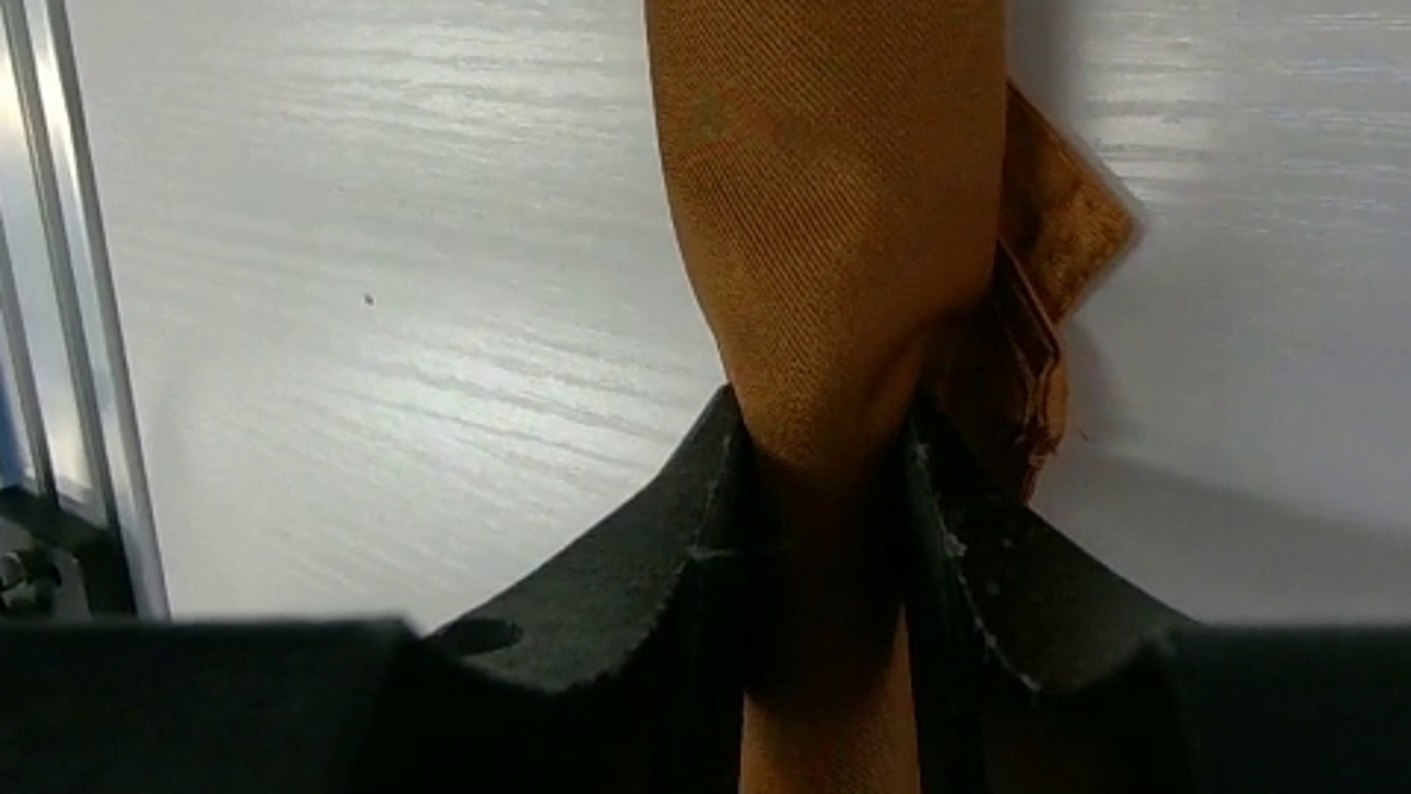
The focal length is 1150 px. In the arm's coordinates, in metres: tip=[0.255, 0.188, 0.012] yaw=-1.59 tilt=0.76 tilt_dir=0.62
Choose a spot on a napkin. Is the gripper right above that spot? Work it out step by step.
Napkin: at (821, 4)
Going straight down, the gripper lands at: (863, 404)
Error right in the picture: about 0.011 m, ignoring height (the point only appears left of the landing spot because of the viewpoint)
Error up in the picture: about 0.054 m
Picture right, in the arm's axes = (cos(yaw), sin(yaw)) = (cos(-1.59), sin(-1.59)) = (-0.019, -1.000)
Picture up, in the arm's axes = (-sin(yaw), cos(yaw)) = (1.000, -0.019)
Move = error right * picture right + error up * picture up = 0.011 * (-0.019, -1.000) + 0.054 * (1.000, -0.019) = (0.054, -0.012) m
Goal = tip + move = (0.255, 0.188) + (0.054, -0.012) = (0.309, 0.176) m
Distance to move = sqrt(0.054^2 + (-0.012)^2) = 0.055 m
Lined up (within 0.02 m)? 0.055 >= 0.02, so no
